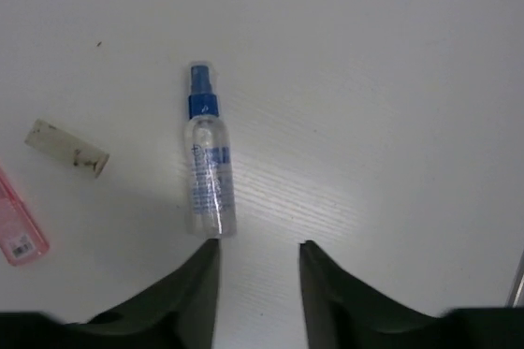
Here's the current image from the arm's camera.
Input: need width of the tan eraser
Answer in cm. Roughly is fine.
Output: 2 cm
Input: Whats the length of the tan eraser
Answer in cm. Roughly is fine.
Output: 6 cm
Input: Estimate how far from the lens the pink marker is.
[1] 53 cm [2] 26 cm [3] 6 cm [4] 13 cm
Output: [2] 26 cm
Input: How far away does the tan eraser sit from the point where this was shot?
[1] 126 cm [2] 58 cm [3] 27 cm [4] 273 cm
Output: [3] 27 cm
